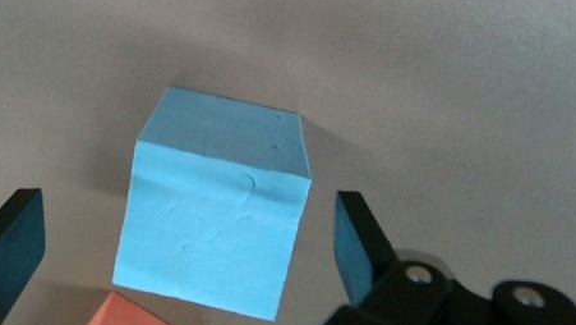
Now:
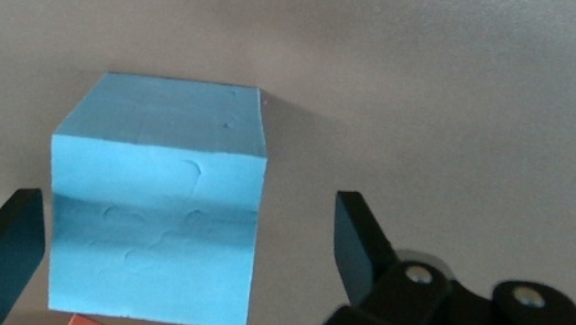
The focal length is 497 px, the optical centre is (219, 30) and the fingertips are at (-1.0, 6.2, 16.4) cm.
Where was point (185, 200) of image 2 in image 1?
[239, 206]
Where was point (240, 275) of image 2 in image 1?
[276, 274]
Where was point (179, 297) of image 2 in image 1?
[223, 286]
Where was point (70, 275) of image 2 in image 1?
[135, 258]
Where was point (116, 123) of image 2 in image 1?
[186, 135]
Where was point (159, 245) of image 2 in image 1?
[212, 241]
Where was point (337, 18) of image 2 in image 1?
[367, 44]
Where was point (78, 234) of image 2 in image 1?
[146, 225]
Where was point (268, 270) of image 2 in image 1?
[301, 272]
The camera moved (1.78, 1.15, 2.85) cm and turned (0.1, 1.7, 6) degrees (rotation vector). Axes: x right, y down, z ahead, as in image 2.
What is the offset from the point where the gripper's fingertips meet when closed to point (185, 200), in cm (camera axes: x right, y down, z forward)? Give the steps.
In image 1: (239, 206)
Lens distortion: small
Corrected for the turn = (239, 206) rotated by (-0.1, -1.7, -6) degrees = (243, 204)
Shift in x = 243 - 185 = 58 px
Pixels from centre = 243 - 219 = 24 px
Depth = (focal length * move right - pixels from centre * move ahead) / shift = (497 * 1.78 - 24 * 2.85) / 58 = (884.66 - 68.4) / 58 = 816.26 / 58 = 14.1 cm
Right of the camera = (x - centre x) * depth / focal length = (185 - 219) * 14.1 / 497 = -1.0 cm
Down from the camera = (y - centre y) * depth / focal length = (200 - 30) * 14.1 / 497 = 4.8 cm
Offset = (right, down, depth) - fingertips = (-1.0, 4.8, 14.1) - (-1.0, 6.2, 16.4) = (0.0, -1.4, -2.3) cm
Between the fingers? maybe
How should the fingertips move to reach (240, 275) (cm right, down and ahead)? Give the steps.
In image 1: (276, 274)
Lens distortion: small
Corrected for the turn = (276, 274) rotated by (-0.1, -1.7, -6) degrees = (286, 268)
Shift in x = 286 - 240 = 46 px
Pixels from centre = 286 - 219 = 67 px
Depth = (focal length * move right - pixels from centre * move ahead) / shift = (497 * 1.78 - 67 * 2.85) / 46 = (884.66 - 190.95) / 46 = 693.71 / 46 = 15.1 cm
Right of the camera = (x - centre x) * depth / focal length = (240 - 219) * 15.1 / 497 = 0.6 cm
Down from the camera = (y - centre y) * depth / focal length = (275 - 30) * 15.1 / 497 = 7.4 cm
Offset = (right, down, depth) - fingertips = (0.6, 7.4, 15.1) - (-1.0, 6.2, 16.4) = (1.6, 1.2, -1.3) cm
Between the fingers? maybe
